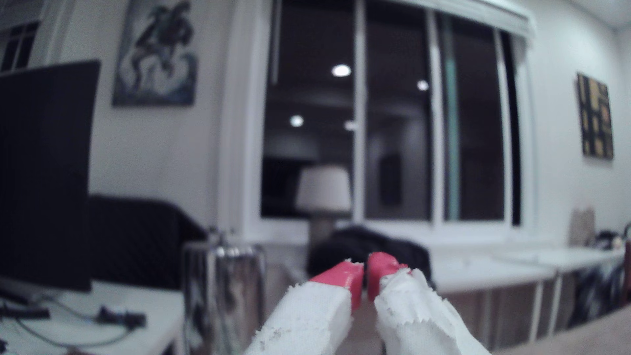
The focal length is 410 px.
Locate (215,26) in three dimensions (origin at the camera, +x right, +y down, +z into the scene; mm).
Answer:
(-238, -329, 743)

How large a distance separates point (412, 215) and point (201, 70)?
1.781 ft

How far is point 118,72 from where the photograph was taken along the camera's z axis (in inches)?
27.53

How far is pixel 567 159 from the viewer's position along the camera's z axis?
0.95 meters

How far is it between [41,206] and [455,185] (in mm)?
838

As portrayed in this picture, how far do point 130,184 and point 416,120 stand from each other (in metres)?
0.63

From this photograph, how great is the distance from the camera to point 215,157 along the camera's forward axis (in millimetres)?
750

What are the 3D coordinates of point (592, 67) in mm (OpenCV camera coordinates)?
(858, -390, 1001)

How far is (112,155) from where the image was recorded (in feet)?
2.29

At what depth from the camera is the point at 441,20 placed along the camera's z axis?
90.1 centimetres

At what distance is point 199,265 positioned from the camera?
23.6 cm

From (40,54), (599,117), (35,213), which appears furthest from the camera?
(599,117)

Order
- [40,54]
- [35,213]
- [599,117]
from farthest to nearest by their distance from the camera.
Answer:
[599,117], [40,54], [35,213]

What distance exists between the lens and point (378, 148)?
86.1 centimetres

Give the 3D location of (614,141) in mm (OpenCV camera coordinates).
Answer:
(940, -150, 1014)

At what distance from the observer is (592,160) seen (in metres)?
0.98

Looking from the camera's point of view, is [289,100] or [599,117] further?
[599,117]

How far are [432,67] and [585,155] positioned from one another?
21.84 inches

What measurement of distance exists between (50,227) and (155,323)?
18.8 cm

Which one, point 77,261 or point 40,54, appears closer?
point 77,261

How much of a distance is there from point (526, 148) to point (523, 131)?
0.04 m

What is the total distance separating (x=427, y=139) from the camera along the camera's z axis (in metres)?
0.89

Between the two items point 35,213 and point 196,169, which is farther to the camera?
point 196,169
